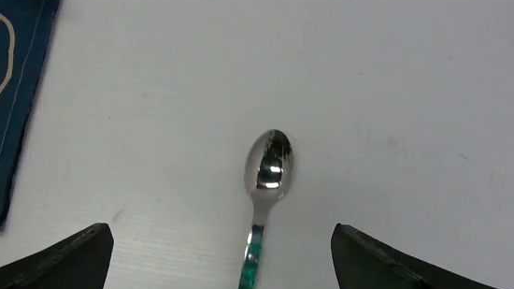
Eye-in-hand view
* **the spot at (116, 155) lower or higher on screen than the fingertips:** higher
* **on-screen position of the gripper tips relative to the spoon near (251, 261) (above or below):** above
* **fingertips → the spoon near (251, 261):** 16 centimeters
